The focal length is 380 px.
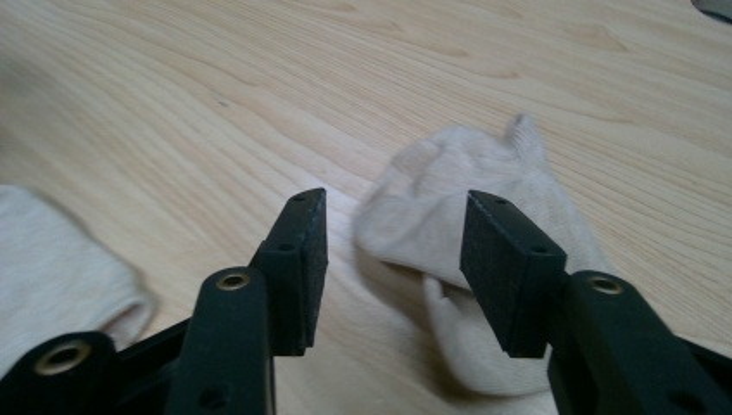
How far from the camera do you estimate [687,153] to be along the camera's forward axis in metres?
0.186

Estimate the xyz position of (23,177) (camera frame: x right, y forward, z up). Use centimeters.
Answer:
(-16.5, 18.0, 1.5)

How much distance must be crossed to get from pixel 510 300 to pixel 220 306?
0.057m

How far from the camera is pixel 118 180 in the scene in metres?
0.178

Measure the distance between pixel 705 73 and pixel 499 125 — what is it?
0.135 meters

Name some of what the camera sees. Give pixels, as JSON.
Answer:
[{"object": "crumpled sock", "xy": [458, 234]}]

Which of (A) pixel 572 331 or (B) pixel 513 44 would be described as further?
(B) pixel 513 44

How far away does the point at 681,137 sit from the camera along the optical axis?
191mm

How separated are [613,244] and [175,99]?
0.230m

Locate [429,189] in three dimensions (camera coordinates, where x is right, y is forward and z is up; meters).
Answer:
(0.027, 0.155, 0.008)

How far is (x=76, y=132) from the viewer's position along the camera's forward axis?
0.195m

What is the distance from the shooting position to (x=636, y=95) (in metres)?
0.208

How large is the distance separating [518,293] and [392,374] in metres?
0.074

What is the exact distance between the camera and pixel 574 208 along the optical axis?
13.9 centimetres

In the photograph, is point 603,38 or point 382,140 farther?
point 603,38

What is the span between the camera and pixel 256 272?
7.3cm

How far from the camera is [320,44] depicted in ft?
0.761

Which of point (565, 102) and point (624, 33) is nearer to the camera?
point (565, 102)
